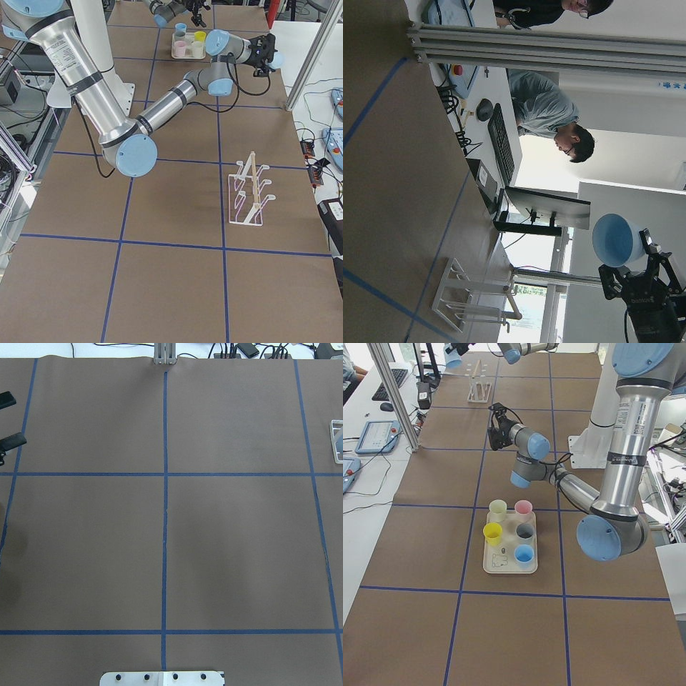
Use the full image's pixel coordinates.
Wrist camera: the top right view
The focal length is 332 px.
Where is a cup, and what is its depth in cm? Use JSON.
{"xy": [616, 239], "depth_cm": 59.6}
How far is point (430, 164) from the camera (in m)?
0.729
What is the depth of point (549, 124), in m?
1.996
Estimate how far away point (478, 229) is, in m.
1.066
